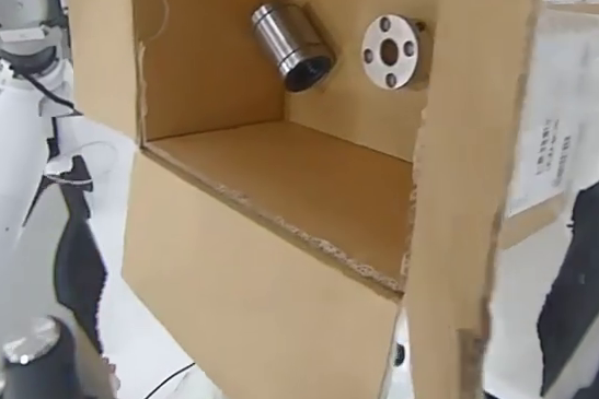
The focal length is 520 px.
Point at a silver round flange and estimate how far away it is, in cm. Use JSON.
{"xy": [391, 49], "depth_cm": 40.4}
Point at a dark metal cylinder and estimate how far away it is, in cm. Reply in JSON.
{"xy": [289, 40], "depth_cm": 44.0}
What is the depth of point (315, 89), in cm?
50.2
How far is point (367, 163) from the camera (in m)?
0.42
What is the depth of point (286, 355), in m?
0.30
